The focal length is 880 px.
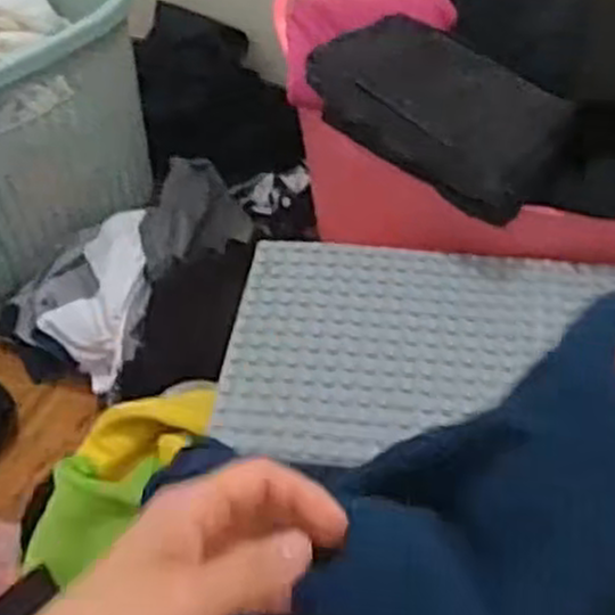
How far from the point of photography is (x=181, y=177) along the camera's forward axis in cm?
107.9

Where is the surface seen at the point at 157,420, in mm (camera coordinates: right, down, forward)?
(-139, 102, 841)

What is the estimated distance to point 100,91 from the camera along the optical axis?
1.105 meters

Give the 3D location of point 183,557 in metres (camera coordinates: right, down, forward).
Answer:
(-0.047, 0.094, 0.348)

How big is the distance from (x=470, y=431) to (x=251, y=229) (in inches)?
30.35

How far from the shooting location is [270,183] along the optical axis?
125.1 cm

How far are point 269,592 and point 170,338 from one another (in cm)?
69.2

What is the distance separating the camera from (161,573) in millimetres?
342

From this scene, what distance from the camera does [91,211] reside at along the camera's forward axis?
3.730 ft

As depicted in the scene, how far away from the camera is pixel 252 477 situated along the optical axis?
37.9 centimetres

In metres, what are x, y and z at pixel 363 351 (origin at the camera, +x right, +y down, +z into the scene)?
(0.047, 0.034, 0.735)

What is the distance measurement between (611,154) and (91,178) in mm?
674

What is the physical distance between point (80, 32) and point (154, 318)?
0.329 metres

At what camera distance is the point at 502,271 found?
771 millimetres

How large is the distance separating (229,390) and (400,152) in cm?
24.8

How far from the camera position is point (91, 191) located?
1.143 meters

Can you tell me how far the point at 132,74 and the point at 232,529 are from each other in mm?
867

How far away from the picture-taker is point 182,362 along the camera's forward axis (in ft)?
3.391
